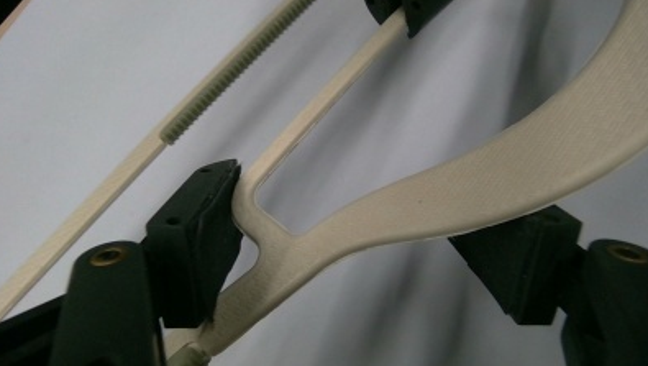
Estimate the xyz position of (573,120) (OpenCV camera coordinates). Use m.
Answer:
(0.051, -0.013, 0.072)

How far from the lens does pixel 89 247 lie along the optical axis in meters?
0.18

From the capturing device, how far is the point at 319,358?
0.12 meters

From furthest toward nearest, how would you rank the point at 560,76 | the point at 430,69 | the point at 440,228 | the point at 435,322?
the point at 430,69 → the point at 560,76 → the point at 435,322 → the point at 440,228

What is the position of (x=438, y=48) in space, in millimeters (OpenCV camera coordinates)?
(54, -63, 168)

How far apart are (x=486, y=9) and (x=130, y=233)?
0.670 ft

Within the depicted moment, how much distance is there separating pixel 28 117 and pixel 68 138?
5.6cm

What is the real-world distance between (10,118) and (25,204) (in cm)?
9.1

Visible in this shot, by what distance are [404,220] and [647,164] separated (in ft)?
0.34

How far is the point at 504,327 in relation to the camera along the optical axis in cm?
11.2

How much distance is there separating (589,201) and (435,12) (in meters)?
0.08

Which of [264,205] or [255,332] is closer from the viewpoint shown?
[255,332]

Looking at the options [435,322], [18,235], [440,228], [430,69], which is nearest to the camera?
[440,228]

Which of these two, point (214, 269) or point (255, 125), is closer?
point (214, 269)

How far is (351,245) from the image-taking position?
0.08 m

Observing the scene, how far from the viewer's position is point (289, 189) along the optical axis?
159 millimetres

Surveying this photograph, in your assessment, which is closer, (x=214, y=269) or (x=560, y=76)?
(x=214, y=269)

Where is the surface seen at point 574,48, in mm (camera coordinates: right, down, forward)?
(104, -56, 146)

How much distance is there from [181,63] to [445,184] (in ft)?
0.68

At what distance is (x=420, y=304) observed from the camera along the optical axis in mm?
122

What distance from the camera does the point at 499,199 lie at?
6.1cm

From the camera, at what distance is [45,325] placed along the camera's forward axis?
0.07m

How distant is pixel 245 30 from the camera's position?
0.716 ft
